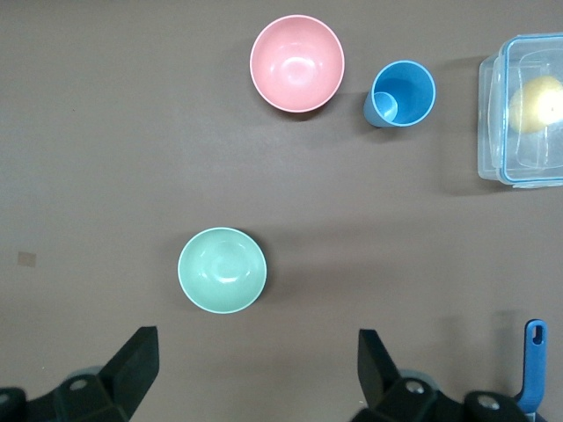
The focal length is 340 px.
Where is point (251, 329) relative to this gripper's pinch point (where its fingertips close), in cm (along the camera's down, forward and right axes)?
(13.9, 41.5, -4.5)

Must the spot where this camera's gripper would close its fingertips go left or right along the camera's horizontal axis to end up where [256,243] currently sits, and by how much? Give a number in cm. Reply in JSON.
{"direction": "left", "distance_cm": 3.4}

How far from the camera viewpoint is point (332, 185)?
55.2 centimetres

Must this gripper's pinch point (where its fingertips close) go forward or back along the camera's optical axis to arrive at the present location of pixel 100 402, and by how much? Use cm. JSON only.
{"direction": "back", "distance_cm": 6.6}

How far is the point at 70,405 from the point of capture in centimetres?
9.5

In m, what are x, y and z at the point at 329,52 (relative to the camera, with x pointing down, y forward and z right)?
(-0.237, 0.502, 0.068)

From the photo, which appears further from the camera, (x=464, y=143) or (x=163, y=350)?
(x=163, y=350)

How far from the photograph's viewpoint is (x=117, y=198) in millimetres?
554

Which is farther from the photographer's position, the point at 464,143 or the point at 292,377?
the point at 292,377

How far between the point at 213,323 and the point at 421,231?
382mm

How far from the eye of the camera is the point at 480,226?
559 mm

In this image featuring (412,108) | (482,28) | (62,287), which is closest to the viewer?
(412,108)

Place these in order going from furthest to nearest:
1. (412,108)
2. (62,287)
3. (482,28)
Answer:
1. (62,287)
2. (482,28)
3. (412,108)

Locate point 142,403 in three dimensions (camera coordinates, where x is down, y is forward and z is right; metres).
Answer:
(0.335, 0.591, -0.248)

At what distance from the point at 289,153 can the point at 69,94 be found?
1.188 ft

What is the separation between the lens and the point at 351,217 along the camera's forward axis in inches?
21.95

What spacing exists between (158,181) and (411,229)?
42.0cm

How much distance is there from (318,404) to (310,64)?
56.9 centimetres

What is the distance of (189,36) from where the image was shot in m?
0.527

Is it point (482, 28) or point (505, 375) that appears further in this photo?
point (505, 375)

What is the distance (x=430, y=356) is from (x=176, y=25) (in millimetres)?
687

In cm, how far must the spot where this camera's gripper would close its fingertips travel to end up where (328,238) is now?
40.7

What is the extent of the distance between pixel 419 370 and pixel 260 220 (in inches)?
14.86

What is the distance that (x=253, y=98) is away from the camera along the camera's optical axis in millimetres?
537

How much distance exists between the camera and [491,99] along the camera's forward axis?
0.501m

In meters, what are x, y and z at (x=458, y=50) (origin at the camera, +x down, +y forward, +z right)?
(-0.255, 0.530, 0.275)

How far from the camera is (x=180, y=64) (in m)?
0.532
